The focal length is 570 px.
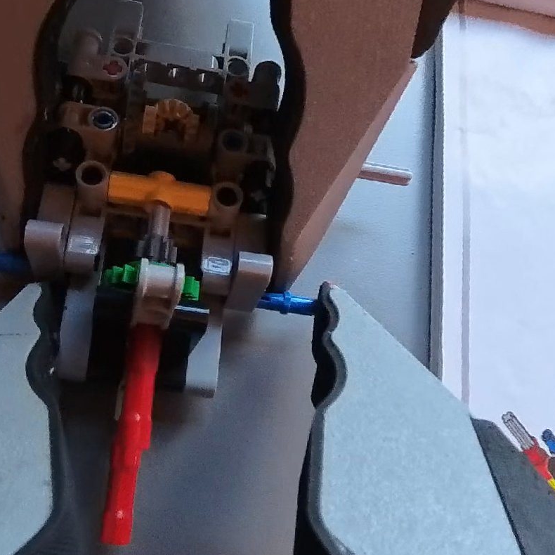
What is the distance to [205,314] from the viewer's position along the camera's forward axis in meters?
0.122

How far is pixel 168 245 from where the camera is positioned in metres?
0.129

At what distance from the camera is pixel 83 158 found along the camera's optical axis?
138 mm

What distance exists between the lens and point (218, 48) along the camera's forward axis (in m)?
0.187

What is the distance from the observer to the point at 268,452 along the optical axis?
148 millimetres

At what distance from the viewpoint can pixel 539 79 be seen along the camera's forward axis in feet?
0.700

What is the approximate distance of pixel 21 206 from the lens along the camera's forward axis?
0.404 ft

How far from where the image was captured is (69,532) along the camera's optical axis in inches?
2.78

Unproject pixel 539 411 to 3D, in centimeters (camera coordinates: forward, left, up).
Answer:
(17.1, -7.1, -3.9)

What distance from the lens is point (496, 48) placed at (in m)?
0.213
